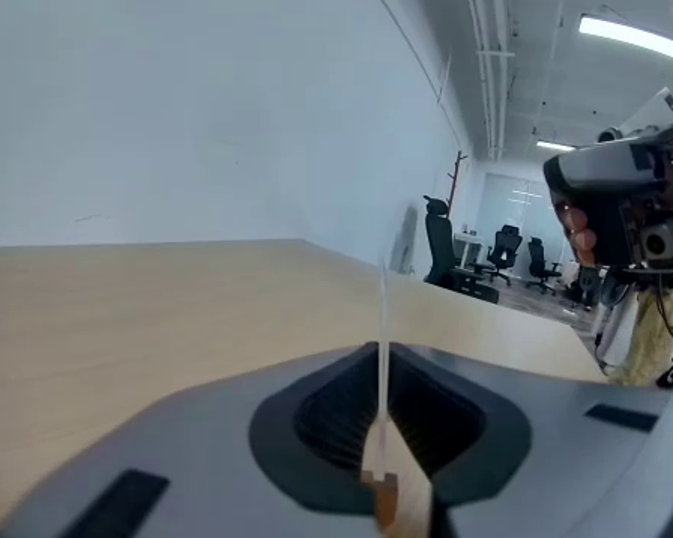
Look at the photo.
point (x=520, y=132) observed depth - 317.3 cm
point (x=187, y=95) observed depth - 45.1 cm
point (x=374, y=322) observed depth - 42.1 cm
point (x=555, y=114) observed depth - 229.8 cm
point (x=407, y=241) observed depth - 197.3 cm
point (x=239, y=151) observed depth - 63.6 cm
